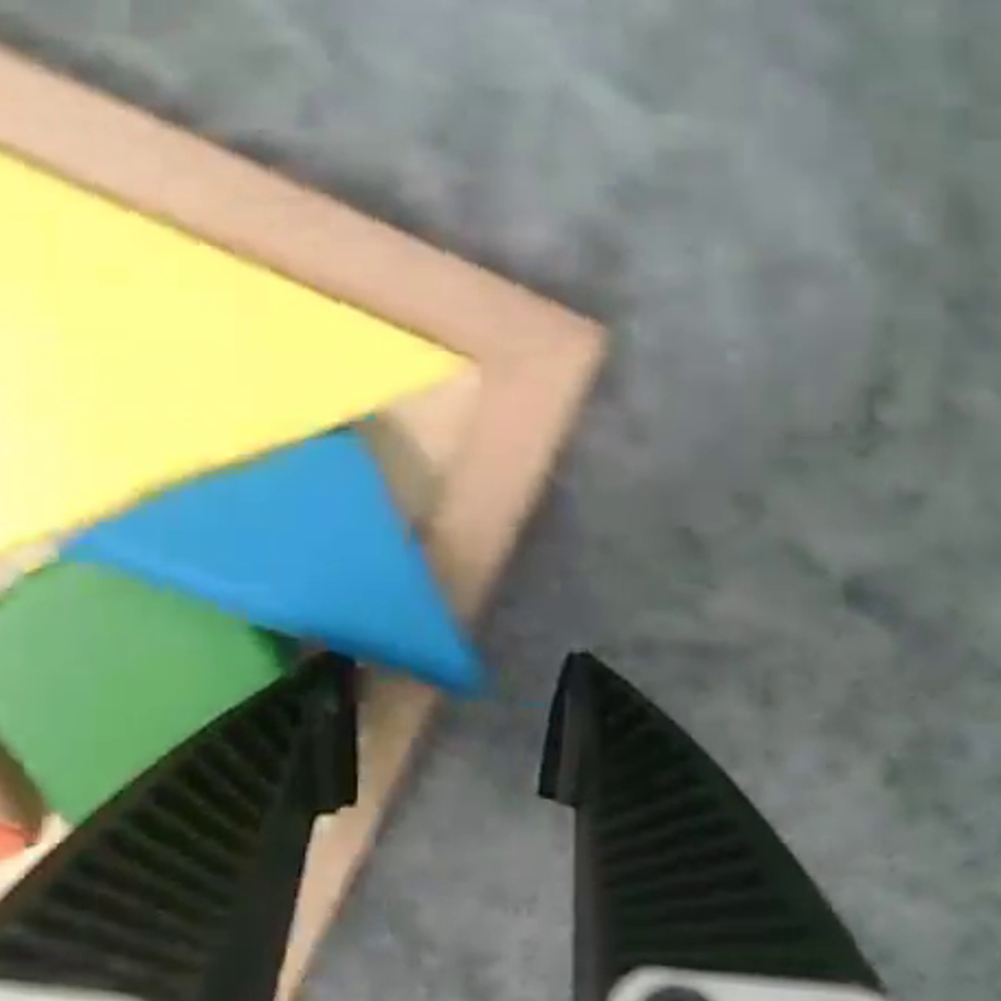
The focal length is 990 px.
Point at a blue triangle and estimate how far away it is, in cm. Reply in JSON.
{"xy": [282, 552], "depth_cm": 11.4}
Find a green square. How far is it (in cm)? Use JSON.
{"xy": [93, 670], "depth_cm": 11.8}
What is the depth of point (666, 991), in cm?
7.5
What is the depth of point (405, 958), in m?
0.141
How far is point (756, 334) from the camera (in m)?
0.120
